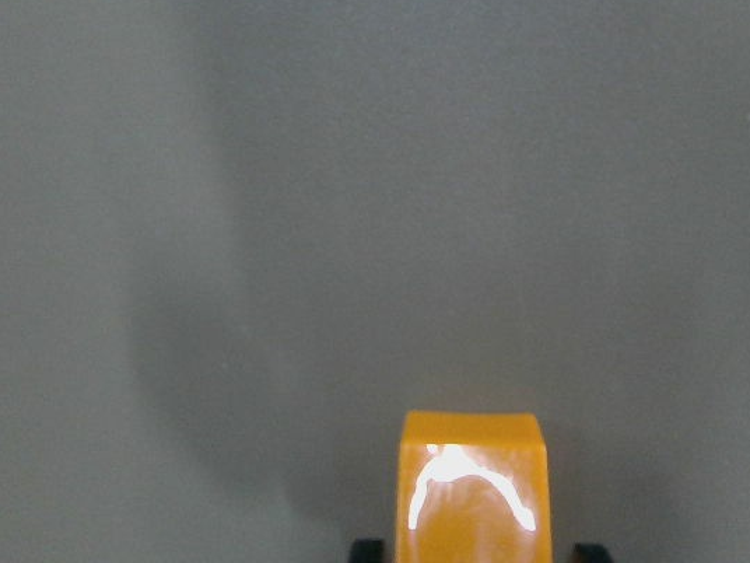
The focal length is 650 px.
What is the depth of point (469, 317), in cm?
15.4
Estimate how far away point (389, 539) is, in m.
0.158
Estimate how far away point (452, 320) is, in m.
0.154
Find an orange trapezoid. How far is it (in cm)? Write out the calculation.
Location: (473, 486)
Endpoints: (396, 487), (549, 487)
Apparent size = 549 - 396 = 153 px
Physical size: about 3.2 cm
Depth = focal length * physical size / apparent size = 650 * 3.2 / 153 = 13.6 cm
